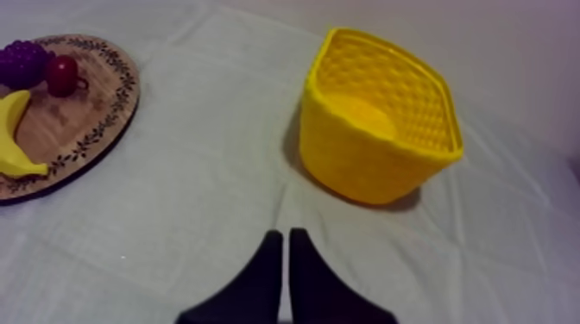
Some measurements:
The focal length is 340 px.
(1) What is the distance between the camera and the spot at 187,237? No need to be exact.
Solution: approx. 11 inches
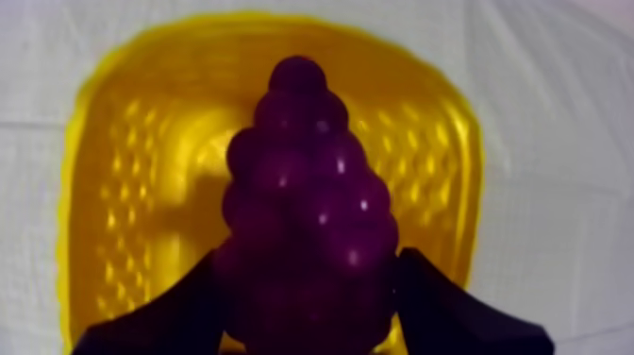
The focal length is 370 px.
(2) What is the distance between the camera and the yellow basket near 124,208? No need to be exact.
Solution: approx. 6 inches
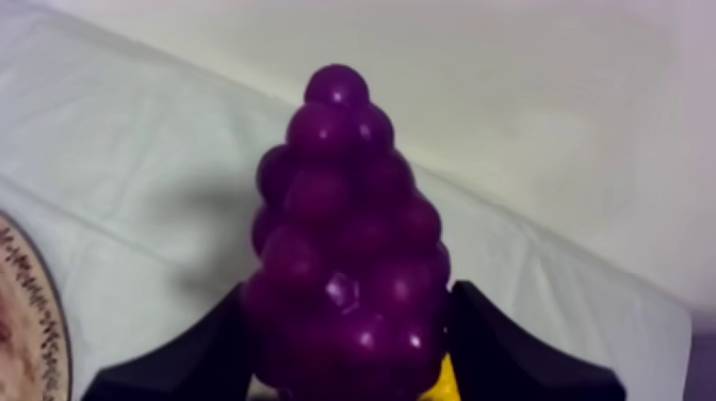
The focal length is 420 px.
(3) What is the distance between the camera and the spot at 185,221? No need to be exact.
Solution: approx. 14 inches
